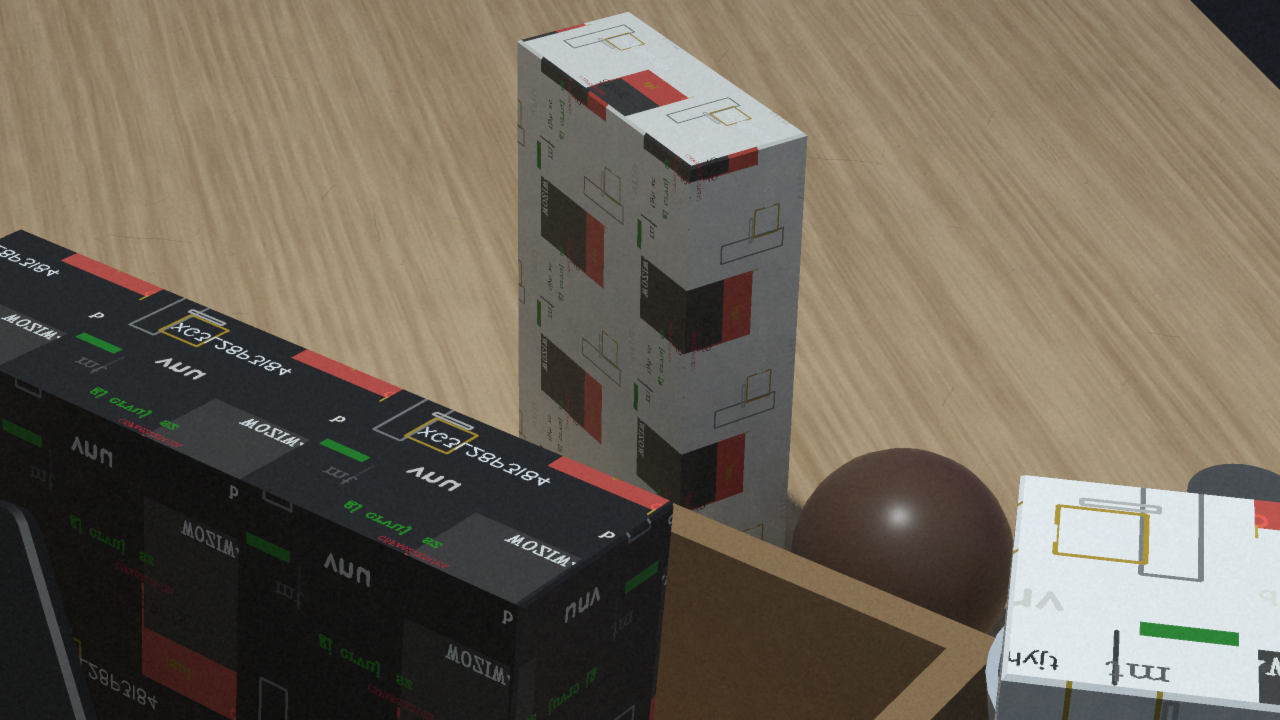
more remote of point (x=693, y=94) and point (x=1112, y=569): point (x=693, y=94)
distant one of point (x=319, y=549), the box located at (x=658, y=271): box located at (x=658, y=271)
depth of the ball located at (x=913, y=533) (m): 0.832
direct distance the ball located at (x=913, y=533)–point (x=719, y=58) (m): 0.430
